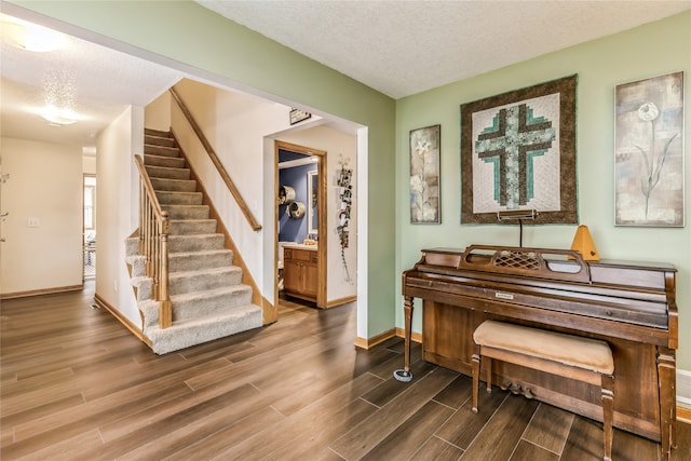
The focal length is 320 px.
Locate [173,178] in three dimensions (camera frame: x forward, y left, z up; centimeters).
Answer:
(488, 260, 78)

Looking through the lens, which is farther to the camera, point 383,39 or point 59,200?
point 59,200

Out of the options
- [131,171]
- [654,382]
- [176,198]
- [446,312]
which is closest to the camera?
[654,382]

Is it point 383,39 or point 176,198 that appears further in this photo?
point 176,198

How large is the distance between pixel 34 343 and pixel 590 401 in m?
4.61

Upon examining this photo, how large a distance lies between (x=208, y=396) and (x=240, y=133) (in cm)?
314

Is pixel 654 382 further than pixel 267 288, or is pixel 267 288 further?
pixel 267 288

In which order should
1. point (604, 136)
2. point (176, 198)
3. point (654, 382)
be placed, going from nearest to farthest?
point (654, 382) < point (604, 136) < point (176, 198)

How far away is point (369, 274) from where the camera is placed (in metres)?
3.13

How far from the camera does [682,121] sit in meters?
1.90

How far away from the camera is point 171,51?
5.83ft

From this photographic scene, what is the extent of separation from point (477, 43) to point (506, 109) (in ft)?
1.90

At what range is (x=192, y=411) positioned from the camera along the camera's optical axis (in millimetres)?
2037

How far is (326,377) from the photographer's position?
249 centimetres

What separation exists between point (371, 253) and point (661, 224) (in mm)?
2056

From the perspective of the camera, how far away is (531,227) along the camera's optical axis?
8.20ft

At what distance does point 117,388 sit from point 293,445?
1462mm

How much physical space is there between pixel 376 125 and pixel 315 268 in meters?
2.23

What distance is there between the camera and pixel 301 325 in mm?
3721

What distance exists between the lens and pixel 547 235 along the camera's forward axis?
2430 mm

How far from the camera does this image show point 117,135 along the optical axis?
3.93 m

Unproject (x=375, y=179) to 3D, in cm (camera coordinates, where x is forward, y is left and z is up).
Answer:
(316, -29, 49)

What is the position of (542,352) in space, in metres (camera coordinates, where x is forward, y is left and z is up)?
(1.82, -1.11, -0.69)
